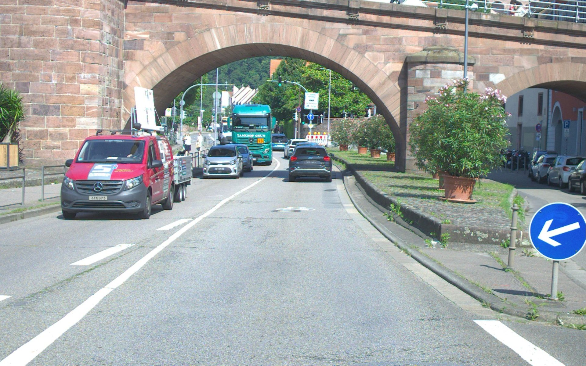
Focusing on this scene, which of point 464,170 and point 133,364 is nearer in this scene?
point 133,364

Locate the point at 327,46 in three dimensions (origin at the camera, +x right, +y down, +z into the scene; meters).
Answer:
(1.50, -5.41, 42.82)

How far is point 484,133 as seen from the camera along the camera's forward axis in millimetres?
23670

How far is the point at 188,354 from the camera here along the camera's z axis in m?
8.04

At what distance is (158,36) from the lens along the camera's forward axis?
43249mm

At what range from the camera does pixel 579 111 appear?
6849 centimetres

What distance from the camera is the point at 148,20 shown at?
43.2 meters

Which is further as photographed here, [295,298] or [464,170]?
[464,170]

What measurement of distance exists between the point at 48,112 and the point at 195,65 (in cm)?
799

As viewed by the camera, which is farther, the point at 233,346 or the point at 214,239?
the point at 214,239

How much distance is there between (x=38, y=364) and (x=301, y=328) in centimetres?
256

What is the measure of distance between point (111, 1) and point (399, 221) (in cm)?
2141

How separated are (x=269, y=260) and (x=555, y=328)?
586cm

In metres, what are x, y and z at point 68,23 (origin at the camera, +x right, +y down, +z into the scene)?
(-8.15, -5.68, 38.26)

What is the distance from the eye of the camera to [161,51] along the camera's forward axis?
43263mm

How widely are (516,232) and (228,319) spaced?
765cm

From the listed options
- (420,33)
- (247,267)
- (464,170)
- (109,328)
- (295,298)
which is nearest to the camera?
(109,328)

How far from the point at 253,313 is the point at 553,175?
42.0m

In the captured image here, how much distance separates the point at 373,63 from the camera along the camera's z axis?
4275 cm

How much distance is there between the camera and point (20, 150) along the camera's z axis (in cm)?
3675

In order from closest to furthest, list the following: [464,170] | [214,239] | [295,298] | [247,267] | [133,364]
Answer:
[133,364], [295,298], [247,267], [214,239], [464,170]

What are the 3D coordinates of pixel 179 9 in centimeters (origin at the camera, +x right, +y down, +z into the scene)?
(-461, -695, 4314)

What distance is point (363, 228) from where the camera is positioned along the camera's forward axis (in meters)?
20.6
